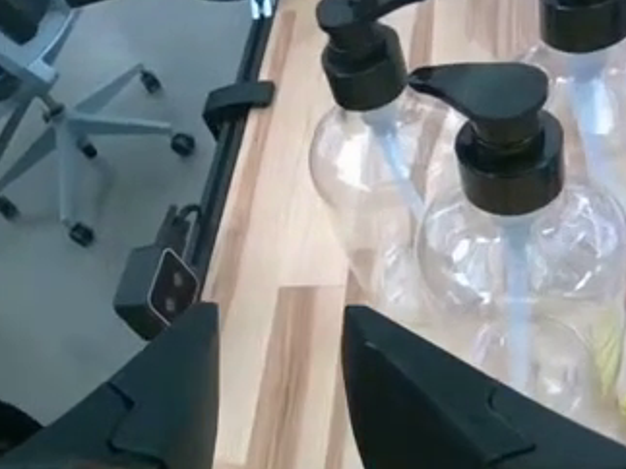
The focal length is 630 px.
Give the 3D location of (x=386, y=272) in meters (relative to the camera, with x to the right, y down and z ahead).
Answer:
(0.035, 0.018, 0.316)

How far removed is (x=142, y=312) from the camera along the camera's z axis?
34.6 centimetres

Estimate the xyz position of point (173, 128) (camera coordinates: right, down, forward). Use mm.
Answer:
(-377, -284, 1643)

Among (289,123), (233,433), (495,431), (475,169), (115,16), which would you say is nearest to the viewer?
(495,431)

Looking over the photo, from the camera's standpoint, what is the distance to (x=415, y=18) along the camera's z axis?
494 millimetres

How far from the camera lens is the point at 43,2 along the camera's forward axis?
1286 mm

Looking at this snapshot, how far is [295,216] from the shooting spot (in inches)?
16.36

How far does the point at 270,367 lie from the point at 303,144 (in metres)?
0.169

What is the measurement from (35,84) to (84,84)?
0.729m

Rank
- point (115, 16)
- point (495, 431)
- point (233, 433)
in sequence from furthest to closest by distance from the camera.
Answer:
point (115, 16), point (233, 433), point (495, 431)

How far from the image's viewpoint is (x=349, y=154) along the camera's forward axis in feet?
0.866

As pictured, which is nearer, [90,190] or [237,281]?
[237,281]

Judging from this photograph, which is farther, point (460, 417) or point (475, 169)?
point (475, 169)

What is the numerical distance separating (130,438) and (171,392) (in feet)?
0.036

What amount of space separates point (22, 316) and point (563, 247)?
1507 mm

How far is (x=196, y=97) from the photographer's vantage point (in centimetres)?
173.6

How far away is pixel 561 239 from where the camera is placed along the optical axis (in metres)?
0.217

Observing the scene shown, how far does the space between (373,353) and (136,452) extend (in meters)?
0.041

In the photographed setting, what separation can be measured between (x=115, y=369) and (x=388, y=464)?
1322 mm

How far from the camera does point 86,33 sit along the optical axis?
7.121 feet

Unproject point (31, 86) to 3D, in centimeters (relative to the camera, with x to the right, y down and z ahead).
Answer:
(-60.9, -32.2, 127.8)

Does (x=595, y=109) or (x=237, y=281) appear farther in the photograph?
(x=237, y=281)

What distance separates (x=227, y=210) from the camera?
435 mm
